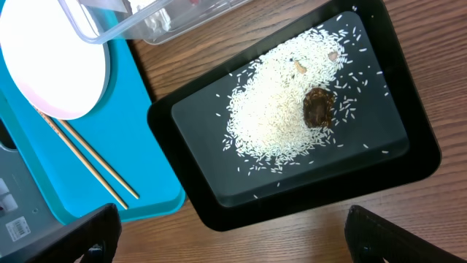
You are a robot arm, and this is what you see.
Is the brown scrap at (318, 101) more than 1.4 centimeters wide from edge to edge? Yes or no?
yes
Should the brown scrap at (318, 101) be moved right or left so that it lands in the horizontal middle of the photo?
left
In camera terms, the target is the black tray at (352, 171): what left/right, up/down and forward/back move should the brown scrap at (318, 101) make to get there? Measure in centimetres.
right by 4.6 centimeters, down by 7.9 centimeters, forward by 1.5 centimeters
